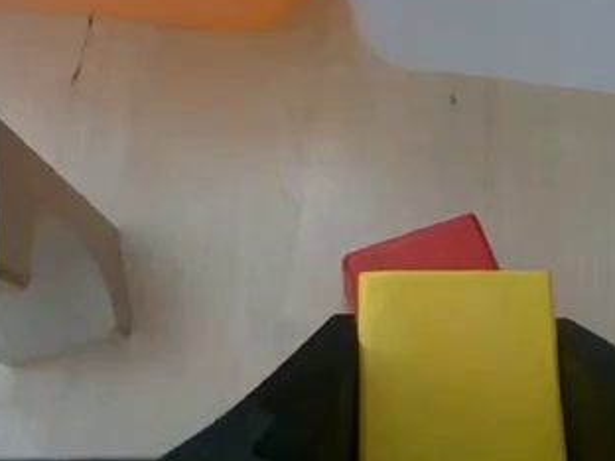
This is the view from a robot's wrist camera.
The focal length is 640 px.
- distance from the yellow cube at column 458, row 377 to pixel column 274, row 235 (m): 0.082
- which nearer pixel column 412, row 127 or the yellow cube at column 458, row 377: yellow cube at column 458, row 377
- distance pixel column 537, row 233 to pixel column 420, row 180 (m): 0.033
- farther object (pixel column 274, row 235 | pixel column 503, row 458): pixel column 274, row 235
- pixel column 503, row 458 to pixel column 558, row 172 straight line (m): 0.100
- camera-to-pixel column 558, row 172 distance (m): 0.162
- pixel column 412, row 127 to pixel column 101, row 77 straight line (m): 0.085
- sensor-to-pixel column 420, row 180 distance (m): 0.164
